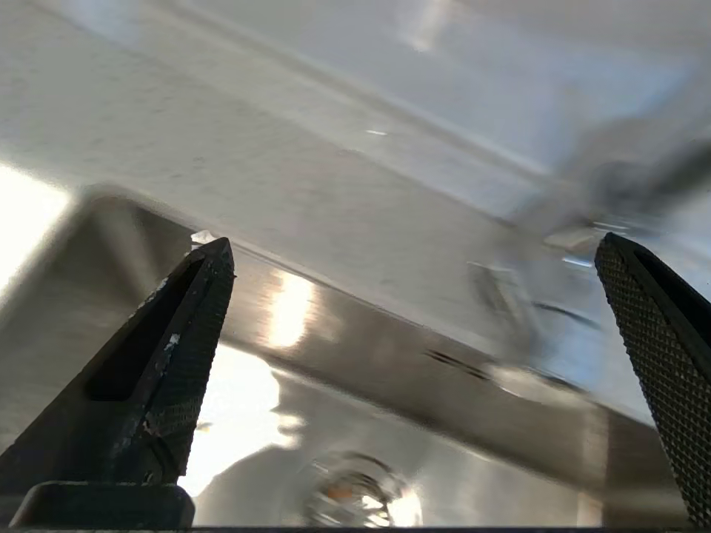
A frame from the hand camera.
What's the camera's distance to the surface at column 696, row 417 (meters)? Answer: 0.081m.
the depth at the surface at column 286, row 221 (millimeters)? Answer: 298mm.
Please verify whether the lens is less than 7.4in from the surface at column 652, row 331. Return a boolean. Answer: True
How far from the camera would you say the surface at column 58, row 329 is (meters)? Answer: 0.319m.
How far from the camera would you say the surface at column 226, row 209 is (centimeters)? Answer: 29.2cm.
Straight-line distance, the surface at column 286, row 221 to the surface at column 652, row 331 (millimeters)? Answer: 231mm.
